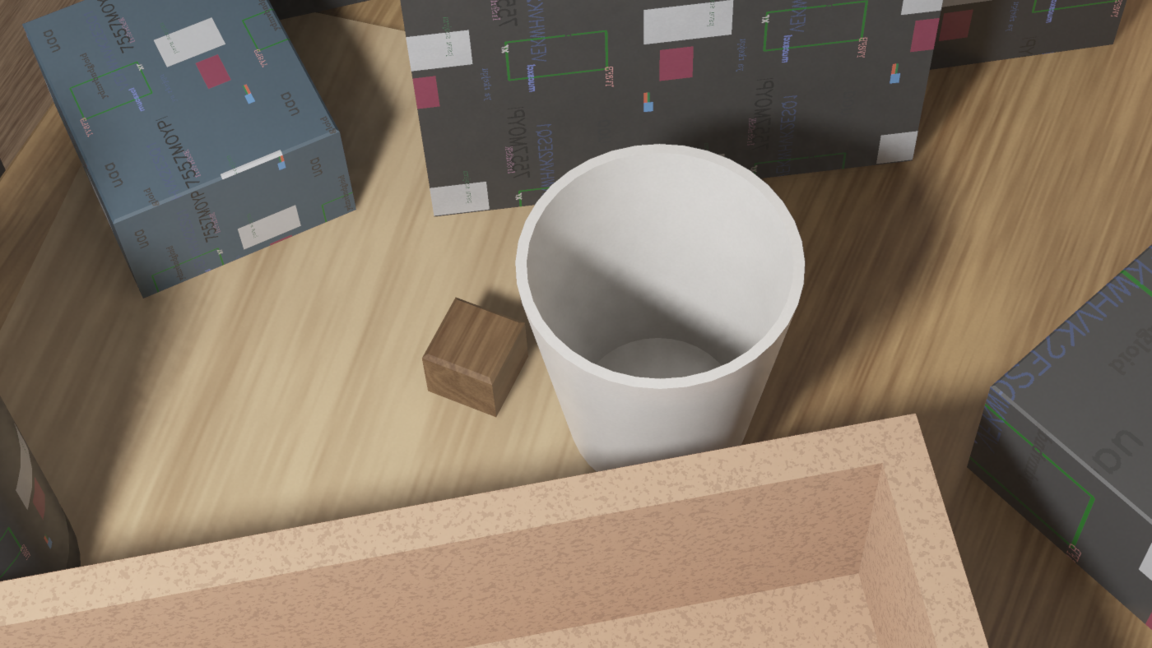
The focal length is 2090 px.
Quick check: how far is the box located at x=192, y=129 from the cup located at x=658, y=299? 15 cm
What's the distance between the cube located at x=476, y=357 and the point at x=289, y=252? 9 cm
Estimate how far the point at x=852, y=104 lies from the point at x=153, y=153 in the physical scene. 22 cm
Quick one: depth of the cup located at x=658, y=299? 64 cm
Tell me the distance from the camera to the cube located at x=476, y=357. 63 cm
Report the depth value at the box located at x=192, y=129. 65 cm
